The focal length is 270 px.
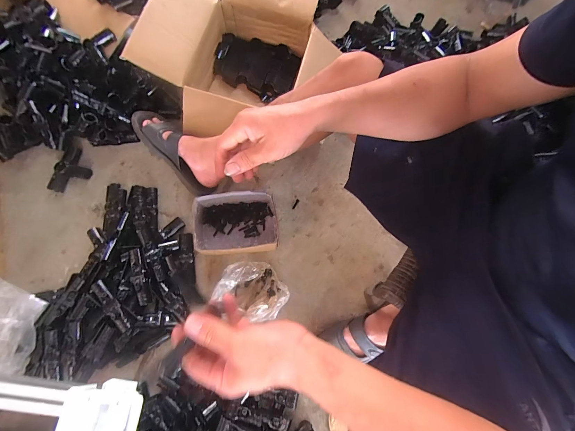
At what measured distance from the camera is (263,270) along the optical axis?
68.2 cm

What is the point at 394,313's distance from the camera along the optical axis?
0.58 meters

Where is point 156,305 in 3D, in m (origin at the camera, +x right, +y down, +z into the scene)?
(-0.314, 0.215, 0.640)

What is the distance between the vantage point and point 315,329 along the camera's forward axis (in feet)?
2.19

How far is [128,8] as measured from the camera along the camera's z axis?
0.78 m

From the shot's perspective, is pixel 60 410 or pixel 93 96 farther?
pixel 93 96

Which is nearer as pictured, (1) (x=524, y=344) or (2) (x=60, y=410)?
(1) (x=524, y=344)

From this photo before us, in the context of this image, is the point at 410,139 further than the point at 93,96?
No

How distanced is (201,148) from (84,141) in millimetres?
429

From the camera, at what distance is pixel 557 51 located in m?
0.26

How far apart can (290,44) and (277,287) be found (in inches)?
28.54

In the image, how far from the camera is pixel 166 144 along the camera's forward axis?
0.70 meters

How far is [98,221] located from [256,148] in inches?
24.86

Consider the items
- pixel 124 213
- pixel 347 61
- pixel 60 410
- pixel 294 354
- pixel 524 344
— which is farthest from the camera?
pixel 124 213

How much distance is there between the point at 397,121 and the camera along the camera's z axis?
36.9 centimetres

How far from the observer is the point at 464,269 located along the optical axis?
15.10 inches

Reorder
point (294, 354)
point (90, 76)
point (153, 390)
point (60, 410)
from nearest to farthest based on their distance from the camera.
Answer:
point (294, 354)
point (60, 410)
point (153, 390)
point (90, 76)

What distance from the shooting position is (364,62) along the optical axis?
0.42m

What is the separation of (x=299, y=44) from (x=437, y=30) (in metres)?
0.45

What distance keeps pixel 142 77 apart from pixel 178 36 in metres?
0.15

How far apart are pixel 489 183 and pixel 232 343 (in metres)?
0.43

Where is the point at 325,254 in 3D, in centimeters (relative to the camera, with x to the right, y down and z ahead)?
(10.2, 10.3, 71.1)

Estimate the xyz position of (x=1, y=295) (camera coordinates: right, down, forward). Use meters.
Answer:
(-0.637, 0.178, 0.594)
